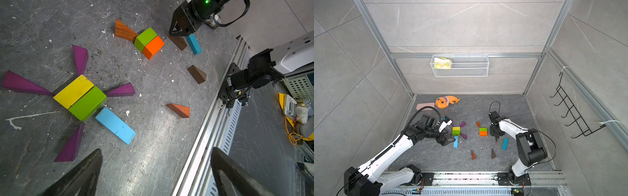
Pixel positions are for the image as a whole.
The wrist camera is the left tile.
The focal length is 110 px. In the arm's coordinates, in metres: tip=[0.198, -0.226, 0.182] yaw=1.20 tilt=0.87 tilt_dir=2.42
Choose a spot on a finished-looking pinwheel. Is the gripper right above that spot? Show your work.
Finished-looking pinwheel: pixel (79, 97)
Spot straight below the gripper: (128, 142)
Offset right in the picture ≈ -0.098 m
Offset up in the picture ≈ 0.076 m
Picture right, in the arm's axes = (cos(yaw), sin(yaw)) = (cos(1.20), sin(1.20)) = (0.362, 0.932)
Picture up, in the arm's axes = (-sin(yaw), cos(yaw)) = (-0.932, 0.362)
Move = offset right × picture right + offset up × picture up = -0.098 × (0.362, 0.932) + 0.076 × (-0.932, 0.362) = (-0.106, -0.064) m
Goal = tip + move = (0.198, -0.226) + (-0.106, -0.064) = (0.092, -0.290) m
Distance to move = √((-0.106)² + (-0.064)²) = 0.124 m
Lined up (within 0.02 m)? 0.124 ≥ 0.02, so no
